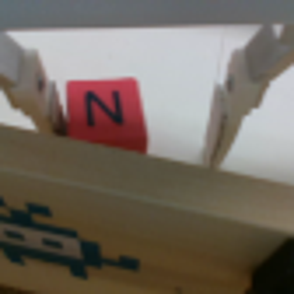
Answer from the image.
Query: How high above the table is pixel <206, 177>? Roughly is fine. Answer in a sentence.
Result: It's 7 cm up.
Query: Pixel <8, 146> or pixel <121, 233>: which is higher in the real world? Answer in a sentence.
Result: It's pixel <8, 146>.
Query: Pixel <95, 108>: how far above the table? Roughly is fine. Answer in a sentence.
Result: It's 3 cm up.
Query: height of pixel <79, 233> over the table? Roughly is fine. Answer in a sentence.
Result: Its height is 3 cm.
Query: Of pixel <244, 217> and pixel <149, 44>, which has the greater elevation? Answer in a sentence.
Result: Pixel <244, 217> is higher.
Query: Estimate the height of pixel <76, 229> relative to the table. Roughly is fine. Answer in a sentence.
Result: Its height is 3 cm.
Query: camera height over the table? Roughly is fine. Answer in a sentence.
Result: The camera is at 16 cm.
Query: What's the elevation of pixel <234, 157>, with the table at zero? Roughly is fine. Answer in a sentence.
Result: It's 0 cm up.
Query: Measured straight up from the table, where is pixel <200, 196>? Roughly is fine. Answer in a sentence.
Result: Its height is 7 cm.
